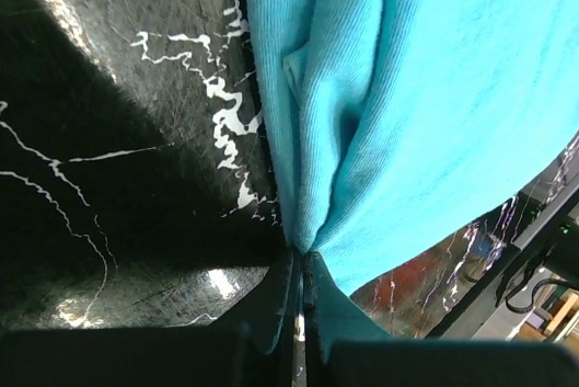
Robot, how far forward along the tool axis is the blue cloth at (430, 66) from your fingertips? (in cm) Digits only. 1.6
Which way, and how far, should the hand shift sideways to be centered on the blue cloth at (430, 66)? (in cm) 3.4 to the right
